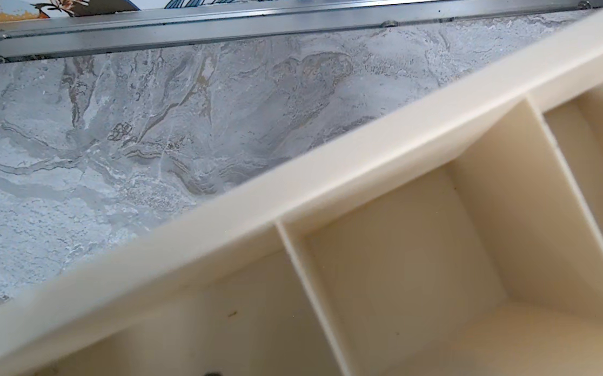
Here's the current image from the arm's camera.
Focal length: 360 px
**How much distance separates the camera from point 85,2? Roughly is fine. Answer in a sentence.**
Seen from the camera, point 85,2 lies at a depth of 436 millimeters.

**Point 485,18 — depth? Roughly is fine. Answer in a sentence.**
The z-distance from the camera to point 485,18 is 374 millimeters.

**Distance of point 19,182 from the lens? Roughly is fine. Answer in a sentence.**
Point 19,182 appears at a camera distance of 393 millimeters.

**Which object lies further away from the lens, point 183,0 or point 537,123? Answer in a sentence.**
As for point 183,0 and point 537,123, the farther away is point 183,0.

